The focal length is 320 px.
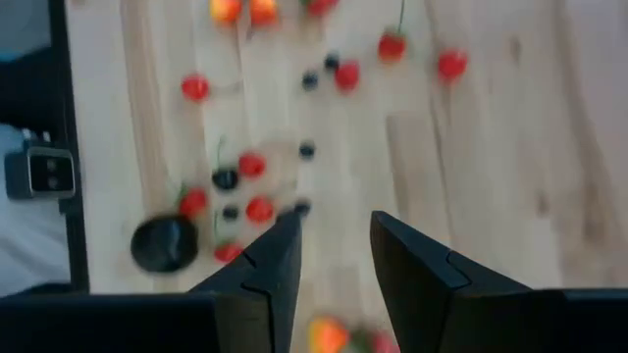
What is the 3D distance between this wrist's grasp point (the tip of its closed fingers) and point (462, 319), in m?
0.054

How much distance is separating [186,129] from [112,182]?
9.6 centimetres

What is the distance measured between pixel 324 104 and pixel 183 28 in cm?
16.6

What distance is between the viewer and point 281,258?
7.3cm

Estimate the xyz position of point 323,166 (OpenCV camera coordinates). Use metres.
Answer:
(0.010, -0.009, 0.305)

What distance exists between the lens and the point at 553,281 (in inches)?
11.05

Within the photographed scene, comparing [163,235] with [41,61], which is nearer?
[163,235]

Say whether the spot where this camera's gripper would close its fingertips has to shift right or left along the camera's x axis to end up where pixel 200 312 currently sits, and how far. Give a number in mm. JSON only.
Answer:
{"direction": "left", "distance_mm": 23}

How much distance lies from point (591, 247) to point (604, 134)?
10.0 centimetres

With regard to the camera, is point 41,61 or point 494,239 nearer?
point 494,239

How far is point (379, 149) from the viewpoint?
301 millimetres

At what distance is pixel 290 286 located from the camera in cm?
8.2

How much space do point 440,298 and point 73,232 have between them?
0.384 m

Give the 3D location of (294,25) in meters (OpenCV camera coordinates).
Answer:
(-0.017, -0.147, 0.313)

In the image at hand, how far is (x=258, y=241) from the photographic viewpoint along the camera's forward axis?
83 millimetres

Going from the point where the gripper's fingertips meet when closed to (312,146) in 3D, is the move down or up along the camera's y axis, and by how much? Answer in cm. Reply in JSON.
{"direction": "up", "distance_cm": 4.7}

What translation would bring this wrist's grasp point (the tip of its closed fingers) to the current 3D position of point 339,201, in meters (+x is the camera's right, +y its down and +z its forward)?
(0.014, 0.005, 0.194)

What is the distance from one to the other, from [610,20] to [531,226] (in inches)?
7.73

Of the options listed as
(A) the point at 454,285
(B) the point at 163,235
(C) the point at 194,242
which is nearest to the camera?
(A) the point at 454,285

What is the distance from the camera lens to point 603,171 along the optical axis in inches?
10.97

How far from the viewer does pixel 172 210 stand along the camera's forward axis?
0.319 metres

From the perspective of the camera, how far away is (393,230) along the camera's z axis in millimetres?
92

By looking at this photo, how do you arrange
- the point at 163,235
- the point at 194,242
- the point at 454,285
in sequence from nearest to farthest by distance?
the point at 454,285, the point at 163,235, the point at 194,242

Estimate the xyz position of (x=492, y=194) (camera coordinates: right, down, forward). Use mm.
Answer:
(163, 17, 289)

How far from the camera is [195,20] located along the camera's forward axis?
12.80 inches

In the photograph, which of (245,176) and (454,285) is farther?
(245,176)

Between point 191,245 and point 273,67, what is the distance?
186mm
